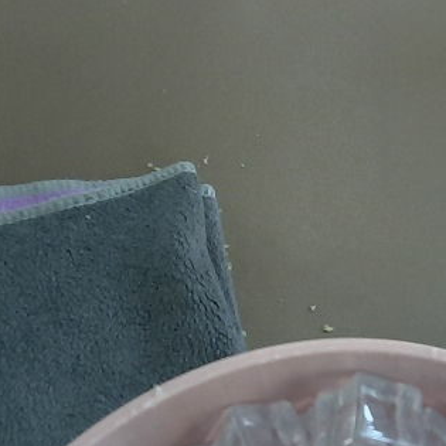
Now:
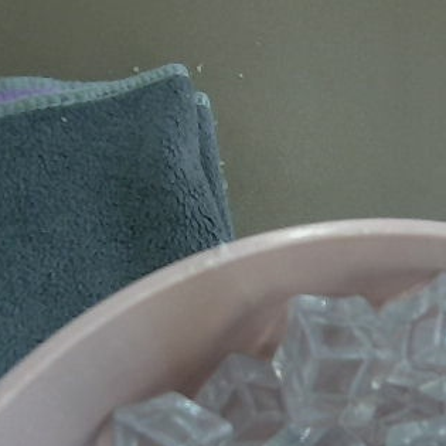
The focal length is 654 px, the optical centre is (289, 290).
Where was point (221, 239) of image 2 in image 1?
[226, 319]
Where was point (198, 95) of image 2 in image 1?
[205, 187]
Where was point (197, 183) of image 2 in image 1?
[204, 270]
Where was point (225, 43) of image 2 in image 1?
[228, 136]
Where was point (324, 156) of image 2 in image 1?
[318, 234]
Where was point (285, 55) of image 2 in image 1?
[281, 144]
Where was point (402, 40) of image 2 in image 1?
[388, 123]
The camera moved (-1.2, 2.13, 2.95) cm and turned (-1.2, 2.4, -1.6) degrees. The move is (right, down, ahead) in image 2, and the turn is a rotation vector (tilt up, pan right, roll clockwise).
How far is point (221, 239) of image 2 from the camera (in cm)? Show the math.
Match in image 1: (226, 319)
Lens distortion: small
Corrected for the turn = (226, 319) rotated by (1.2, -2.4, 1.6) degrees = (198, 303)
Parallax in y = 303 - 239 = 64 px
Pixels from centre = 303 - 290 = 13 px
Depth = (focal length · move down - pixels from centre · move ahead) / parallax = (654 · 2.13 - 13 · 2.95) / 64 = (1393.02 - 38.35) / 64 = 1354.67 / 64 = 21.2 cm
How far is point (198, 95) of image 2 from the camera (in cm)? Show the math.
Match in image 1: (205, 187)
Lens distortion: small
Corrected for the turn = (205, 187) rotated by (1.2, -2.4, 1.6) degrees = (180, 170)
Parallax in y = 170 - 95 = 75 px
Pixels from centre = 170 - 290 = -120 px
Depth = (focal length · move down - pixels from centre · move ahead) / parallax = (654 · 2.13 - (-120) · 2.95) / 75 = (1393.02 - (-354)) / 75 = 1747.02 / 75 = 23.3 cm
